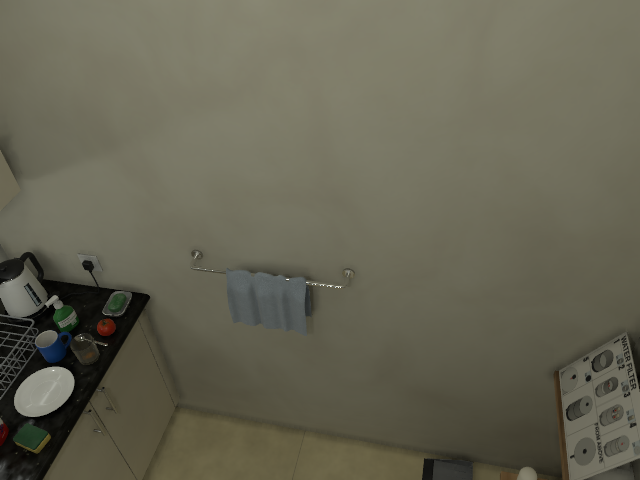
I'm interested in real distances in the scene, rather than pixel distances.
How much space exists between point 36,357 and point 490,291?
1645 mm

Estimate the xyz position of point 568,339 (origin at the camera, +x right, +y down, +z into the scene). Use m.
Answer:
(0.846, 0.339, 1.913)

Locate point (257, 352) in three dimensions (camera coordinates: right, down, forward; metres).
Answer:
(-0.266, 0.479, 2.390)

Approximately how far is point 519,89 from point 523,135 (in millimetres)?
131

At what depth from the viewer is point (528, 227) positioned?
163.7 centimetres

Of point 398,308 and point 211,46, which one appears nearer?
point 211,46

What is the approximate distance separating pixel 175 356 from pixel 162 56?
1.478 meters

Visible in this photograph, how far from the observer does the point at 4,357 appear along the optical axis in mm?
2055

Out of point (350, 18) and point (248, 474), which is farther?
point (248, 474)

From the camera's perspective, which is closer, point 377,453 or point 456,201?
point 456,201

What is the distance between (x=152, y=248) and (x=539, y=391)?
1.556m

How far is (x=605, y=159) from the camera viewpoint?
1439 mm

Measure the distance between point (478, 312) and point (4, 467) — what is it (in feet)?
5.283

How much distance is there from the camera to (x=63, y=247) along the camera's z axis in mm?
2201

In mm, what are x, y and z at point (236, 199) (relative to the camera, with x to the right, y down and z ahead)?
(-271, -131, 1822)

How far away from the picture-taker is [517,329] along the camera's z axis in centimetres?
193.6

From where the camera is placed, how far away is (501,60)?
4.362 feet

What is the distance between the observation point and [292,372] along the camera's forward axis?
2434mm

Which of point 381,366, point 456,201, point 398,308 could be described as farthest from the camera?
point 381,366

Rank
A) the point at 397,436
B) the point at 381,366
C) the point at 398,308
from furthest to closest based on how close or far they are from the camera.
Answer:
the point at 397,436
the point at 381,366
the point at 398,308

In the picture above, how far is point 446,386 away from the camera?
7.383 feet

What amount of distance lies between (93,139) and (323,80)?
0.802 meters

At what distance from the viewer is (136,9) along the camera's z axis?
57.16 inches
